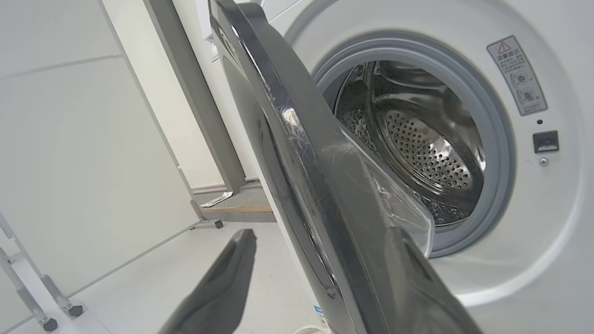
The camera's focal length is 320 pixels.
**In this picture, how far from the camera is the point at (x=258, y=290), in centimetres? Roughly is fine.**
121 centimetres

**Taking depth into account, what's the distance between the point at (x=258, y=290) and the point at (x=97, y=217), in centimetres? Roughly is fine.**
119 centimetres

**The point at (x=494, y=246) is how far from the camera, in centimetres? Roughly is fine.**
40 centimetres

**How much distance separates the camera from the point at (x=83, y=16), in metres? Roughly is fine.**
1.86 metres

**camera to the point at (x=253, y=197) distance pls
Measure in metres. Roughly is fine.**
2.15 metres

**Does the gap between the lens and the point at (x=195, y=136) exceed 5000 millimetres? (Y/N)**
N

